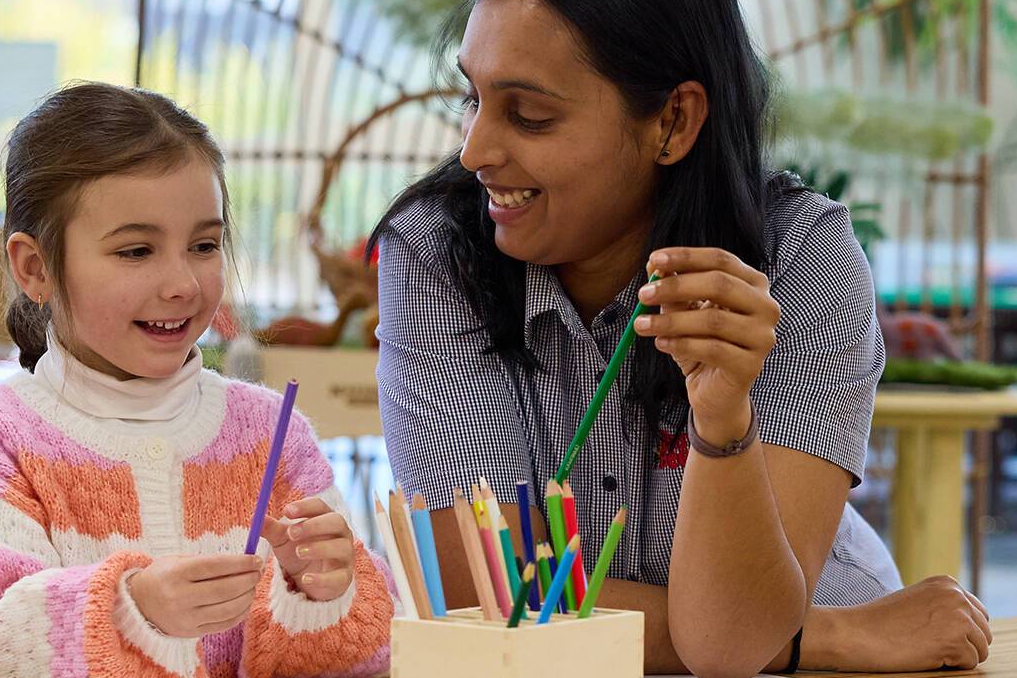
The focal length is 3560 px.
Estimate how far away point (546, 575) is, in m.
2.870
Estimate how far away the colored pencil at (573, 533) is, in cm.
288.5
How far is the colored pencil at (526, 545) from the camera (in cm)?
289.3
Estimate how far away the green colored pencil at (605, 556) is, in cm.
282.8
